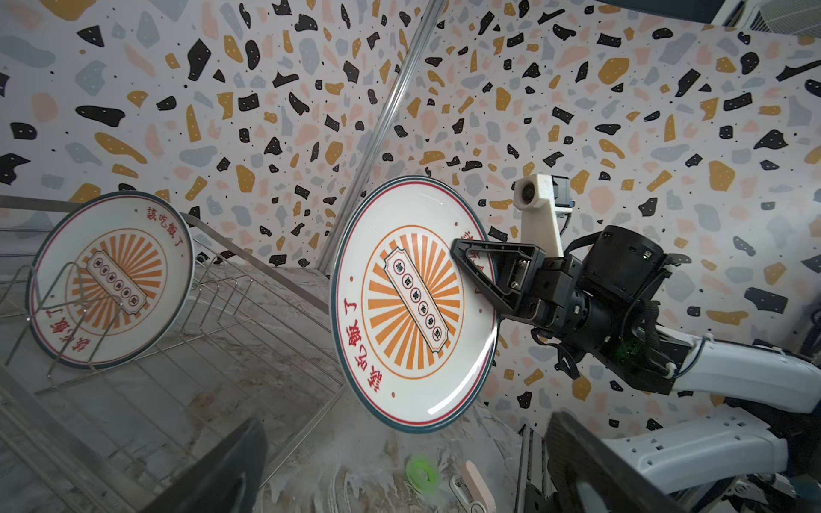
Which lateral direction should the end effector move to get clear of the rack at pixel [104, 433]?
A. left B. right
B

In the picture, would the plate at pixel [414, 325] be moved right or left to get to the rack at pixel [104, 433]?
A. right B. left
B

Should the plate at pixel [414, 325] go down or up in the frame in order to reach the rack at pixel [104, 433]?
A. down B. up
A

